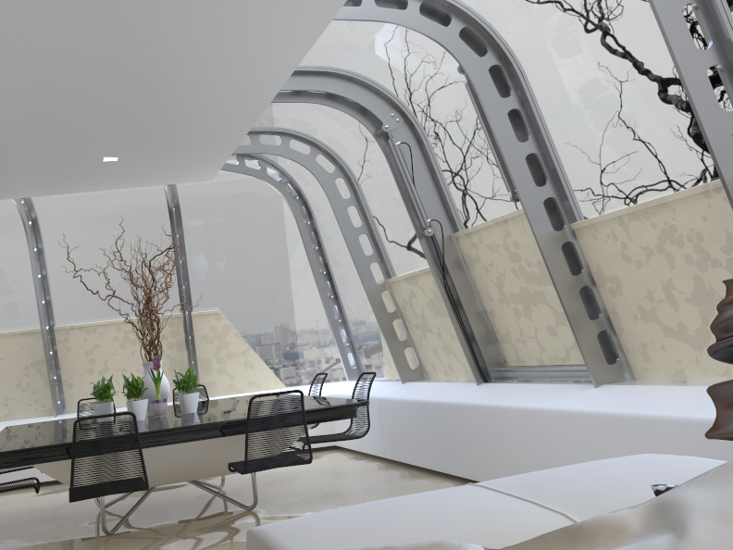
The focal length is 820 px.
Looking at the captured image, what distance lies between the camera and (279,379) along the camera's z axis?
9712mm

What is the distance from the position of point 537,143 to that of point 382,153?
7.42 ft

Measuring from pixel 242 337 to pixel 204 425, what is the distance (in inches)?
175

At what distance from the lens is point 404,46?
5.67 m

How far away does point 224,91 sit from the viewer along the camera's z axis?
540cm

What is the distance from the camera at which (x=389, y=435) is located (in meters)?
7.66

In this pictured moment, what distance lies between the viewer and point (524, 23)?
4.80 m

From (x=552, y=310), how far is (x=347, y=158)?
9.60 feet

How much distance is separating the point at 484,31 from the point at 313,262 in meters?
4.70

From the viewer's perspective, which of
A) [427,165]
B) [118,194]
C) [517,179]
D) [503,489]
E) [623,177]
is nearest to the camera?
[503,489]

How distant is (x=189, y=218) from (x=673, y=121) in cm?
622

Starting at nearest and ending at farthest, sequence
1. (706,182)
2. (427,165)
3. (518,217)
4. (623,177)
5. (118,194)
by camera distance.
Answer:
(706,182)
(623,177)
(518,217)
(427,165)
(118,194)

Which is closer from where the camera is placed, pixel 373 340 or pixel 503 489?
pixel 503 489

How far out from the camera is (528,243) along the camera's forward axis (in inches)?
220

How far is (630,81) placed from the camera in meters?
4.30

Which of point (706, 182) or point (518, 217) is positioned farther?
point (518, 217)

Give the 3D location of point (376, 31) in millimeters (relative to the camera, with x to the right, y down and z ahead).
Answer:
(66, -1652, 5548)

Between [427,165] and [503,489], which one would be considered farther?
[427,165]

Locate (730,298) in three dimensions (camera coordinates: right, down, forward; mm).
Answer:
(1232, 79, 2801)

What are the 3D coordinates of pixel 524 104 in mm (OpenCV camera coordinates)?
(984, -1066, 5118)

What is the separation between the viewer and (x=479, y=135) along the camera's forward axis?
18.8 ft

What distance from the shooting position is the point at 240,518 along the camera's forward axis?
5.96 m

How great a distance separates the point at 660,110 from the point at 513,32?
1.13 metres
